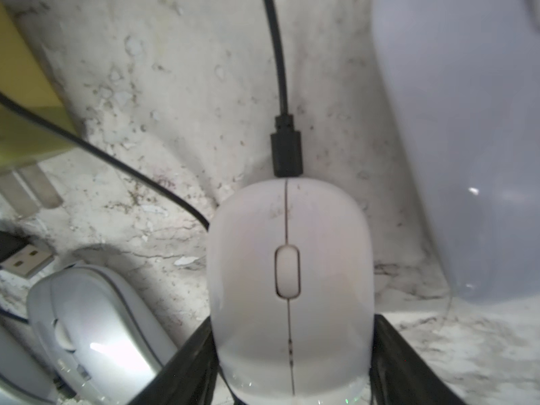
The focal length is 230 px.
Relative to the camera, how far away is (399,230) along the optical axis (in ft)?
0.272

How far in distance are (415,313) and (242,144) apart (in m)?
0.101

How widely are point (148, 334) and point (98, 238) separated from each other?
0.048 meters

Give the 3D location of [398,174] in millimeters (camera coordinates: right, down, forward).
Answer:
(45, -9, 75)

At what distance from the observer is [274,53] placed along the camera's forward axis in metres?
0.067

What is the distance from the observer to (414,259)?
3.40 inches

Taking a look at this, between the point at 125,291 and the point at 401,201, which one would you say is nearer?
the point at 401,201

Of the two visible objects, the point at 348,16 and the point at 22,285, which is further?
the point at 22,285

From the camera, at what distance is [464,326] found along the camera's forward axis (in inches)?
3.73

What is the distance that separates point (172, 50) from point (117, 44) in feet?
0.060

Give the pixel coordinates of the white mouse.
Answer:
(289, 245)

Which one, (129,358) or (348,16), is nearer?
(348,16)

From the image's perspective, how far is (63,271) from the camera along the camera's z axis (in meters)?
0.109

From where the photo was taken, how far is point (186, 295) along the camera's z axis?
117mm

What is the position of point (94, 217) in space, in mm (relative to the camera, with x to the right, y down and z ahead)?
(-77, 6, 107)

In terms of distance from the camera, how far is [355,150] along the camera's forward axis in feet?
0.244

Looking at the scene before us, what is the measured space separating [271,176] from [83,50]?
72mm

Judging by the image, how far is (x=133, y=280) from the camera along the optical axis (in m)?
0.119
